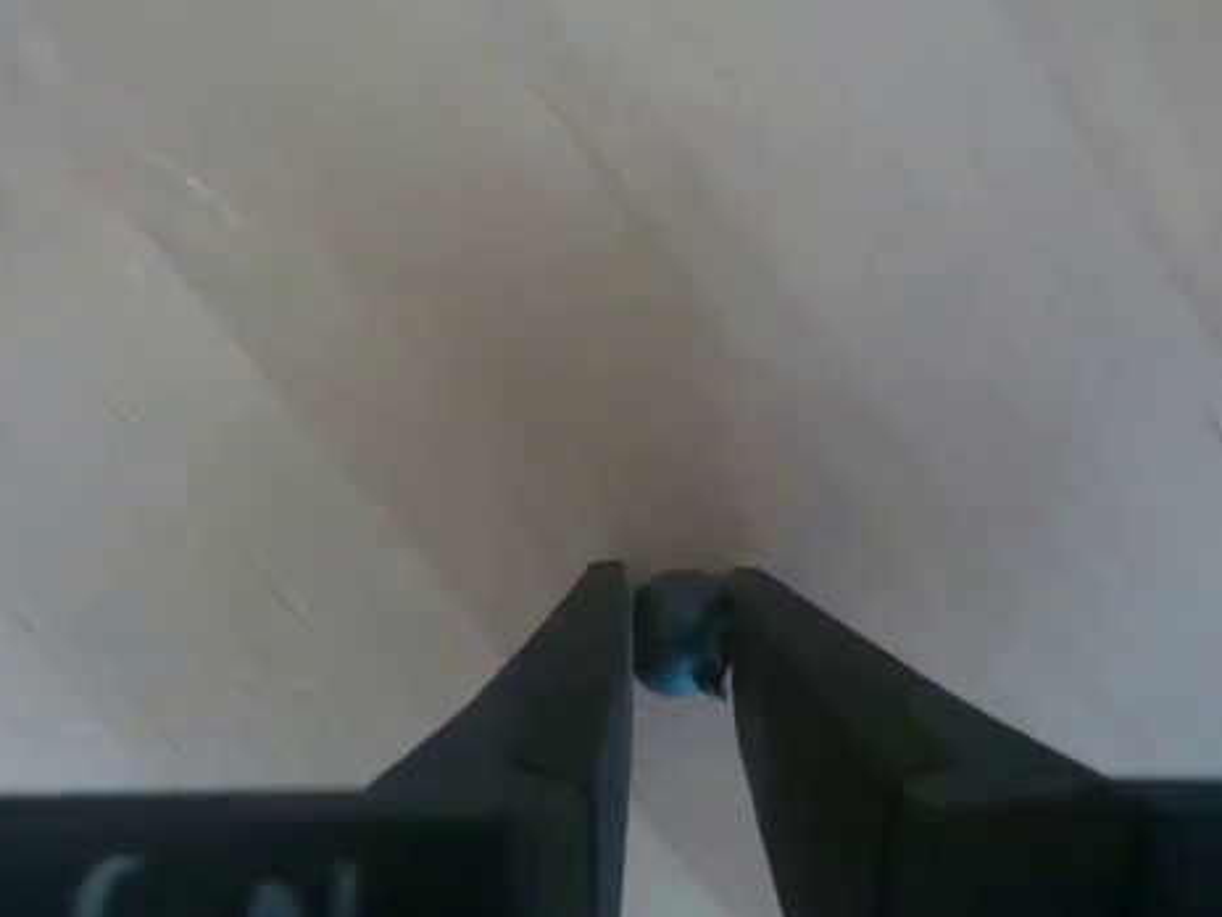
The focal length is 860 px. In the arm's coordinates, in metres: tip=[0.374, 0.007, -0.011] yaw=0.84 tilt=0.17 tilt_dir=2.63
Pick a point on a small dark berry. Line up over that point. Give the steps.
Small dark berry: pixel (680, 633)
Spot straight below the gripper: (687, 615)
Error right in the image ≈ -0.001 m
Error up in the image ≈ 0.001 m
Image right, in the arm's axes = (cos(yaw), sin(yaw)) = (cos(0.84), sin(0.84)) = (0.667, 0.745)
Image up, in the arm's axes = (-sin(yaw), cos(yaw)) = (-0.745, 0.667)
Move = error right × image right + error up × image up = -0.001 × (0.667, 0.745) + 0.001 × (-0.745, 0.667) = (-0.001, 0.000) m
New position = tip + move = (0.374, 0.007) + (-0.001, 0.000) = (0.373, 0.007) m
Length of the move = √((-0.001)² + 0.000²) = 0.001 m
Lined up before moving (within 0.02 m)? 0.001 < 0.02, so yes
